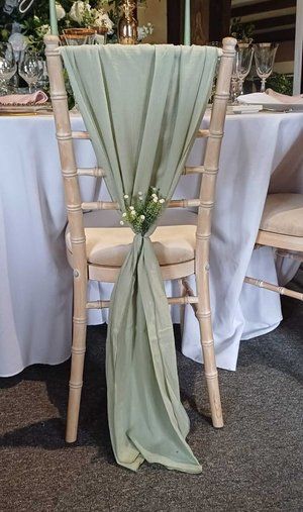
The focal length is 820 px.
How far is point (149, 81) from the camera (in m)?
1.826
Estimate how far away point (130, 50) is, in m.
1.793
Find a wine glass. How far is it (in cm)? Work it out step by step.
Location: (242, 63)
Opposite edges: (239, 94), (244, 42)
Apparent size = sqrt((244 - 239)**2 + (94 - 42)**2) = 52 px
Actual size ~ 16.2 cm
Depth = focal length * actual size / apparent size = 820 * 16.2 / 52 = 255.5 cm
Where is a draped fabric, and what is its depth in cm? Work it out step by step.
Location: (136, 160)
Opposite edges: (139, 47), (148, 459)
Apparent size = sqrt((148 - 139)**2 + (459 - 47)**2) = 412 px
Actual size ~ 94.9 cm
Depth = focal length * actual size / apparent size = 820 * 94.9 / 412 = 188.9 cm
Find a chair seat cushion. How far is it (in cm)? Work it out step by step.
Location: (123, 236)
Opposite edges: (67, 244), (195, 240)
Apparent size = sqrt((195 - 67)**2 + (244 - 240)**2) = 128 px
Actual size ~ 31.7 cm
Depth = focal length * actual size / apparent size = 820 * 31.7 / 128 = 203.1 cm
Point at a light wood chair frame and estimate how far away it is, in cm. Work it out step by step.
Location: (102, 205)
Opposite edges: (57, 38), (75, 438)
Apparent size = sqrt((75 - 57)**2 + (438 - 38)**2) = 400 px
Actual size ~ 95.6 cm
Depth = focal length * actual size / apparent size = 820 * 95.6 / 400 = 196.0 cm
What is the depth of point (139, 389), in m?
2.025
